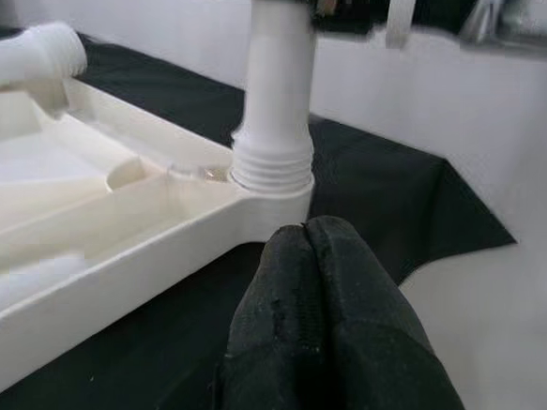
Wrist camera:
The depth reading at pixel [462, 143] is 36.2 centimeters.
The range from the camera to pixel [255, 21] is 19.7 centimeters.
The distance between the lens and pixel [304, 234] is 8.8 centimeters.
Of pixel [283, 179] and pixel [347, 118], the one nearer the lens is pixel [283, 179].
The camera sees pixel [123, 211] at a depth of 23.0 centimeters.
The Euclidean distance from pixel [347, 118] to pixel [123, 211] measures 28.6 centimeters.
